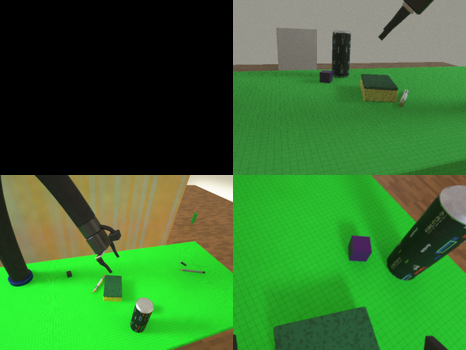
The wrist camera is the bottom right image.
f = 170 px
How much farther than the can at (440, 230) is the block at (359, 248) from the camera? 0.072 m
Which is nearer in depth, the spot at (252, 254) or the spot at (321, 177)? the spot at (252, 254)
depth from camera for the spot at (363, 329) 0.198 m
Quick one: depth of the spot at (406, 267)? 0.249 m
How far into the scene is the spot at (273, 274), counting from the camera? 0.240 m
